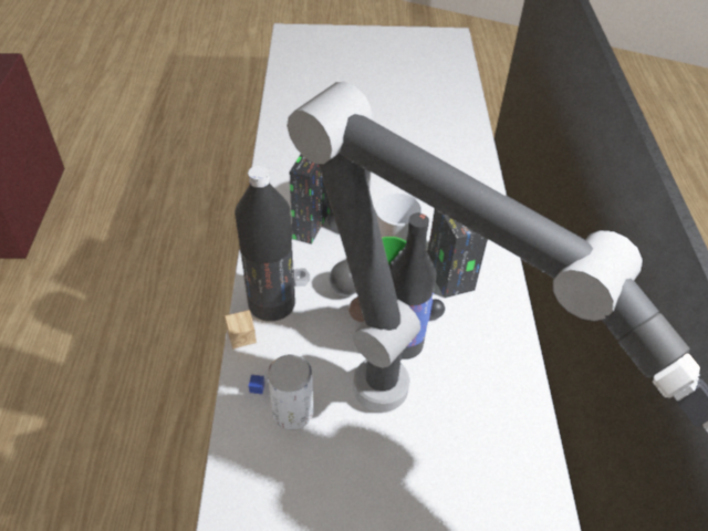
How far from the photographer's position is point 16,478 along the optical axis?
164.0 cm

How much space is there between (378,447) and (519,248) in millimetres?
450

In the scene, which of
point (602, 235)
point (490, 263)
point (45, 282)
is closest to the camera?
point (602, 235)

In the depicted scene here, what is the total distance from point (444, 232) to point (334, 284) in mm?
217

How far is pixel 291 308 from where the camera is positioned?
123.0 centimetres

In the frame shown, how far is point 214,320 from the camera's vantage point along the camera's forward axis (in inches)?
77.63

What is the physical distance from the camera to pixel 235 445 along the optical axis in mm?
1062

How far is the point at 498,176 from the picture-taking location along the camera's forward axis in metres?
1.507

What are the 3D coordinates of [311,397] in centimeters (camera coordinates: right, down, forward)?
(-6.5, 20.4, 104.9)

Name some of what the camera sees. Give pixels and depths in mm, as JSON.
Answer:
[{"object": "bottle", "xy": [415, 279], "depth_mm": 1029}, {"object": "can", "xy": [291, 391], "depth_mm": 993}, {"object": "ball", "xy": [342, 279], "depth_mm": 1221}]

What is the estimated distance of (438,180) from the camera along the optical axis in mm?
773

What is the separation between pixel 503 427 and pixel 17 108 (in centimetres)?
172.2

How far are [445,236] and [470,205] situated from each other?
42.8cm

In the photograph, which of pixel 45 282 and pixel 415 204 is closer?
pixel 415 204

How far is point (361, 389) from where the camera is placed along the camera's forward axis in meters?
1.094

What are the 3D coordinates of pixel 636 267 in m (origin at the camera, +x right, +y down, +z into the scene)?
(0.317, 0.002, 0.764)

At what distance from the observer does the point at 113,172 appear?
2394 millimetres

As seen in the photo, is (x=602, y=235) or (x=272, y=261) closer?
(x=602, y=235)
